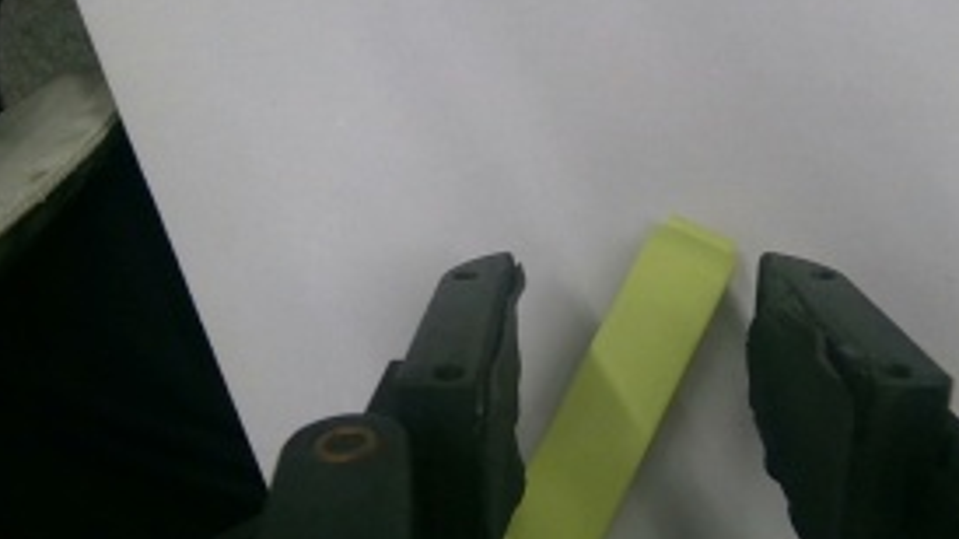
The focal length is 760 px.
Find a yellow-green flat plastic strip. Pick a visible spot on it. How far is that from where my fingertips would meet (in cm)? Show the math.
Where the fingertips would meet: at (628, 324), depth ≈ 11.2 cm
Yellow-green flat plastic strip: at (617, 411), depth ≈ 10.0 cm
Forward = object depth - fingertip depth = 10.0 - 11.2 = -1.2 cm
Right of the fingertips ≈ -0.2 cm
Down from the fingertips ≈ 1.1 cm
Total distance = √(forward² + right² + down²) = √((-1.2)² + (-0.2)² + 1.1²) = 1.6 cm
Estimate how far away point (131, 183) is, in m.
0.220
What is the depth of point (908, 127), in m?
0.116
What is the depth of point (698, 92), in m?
0.121
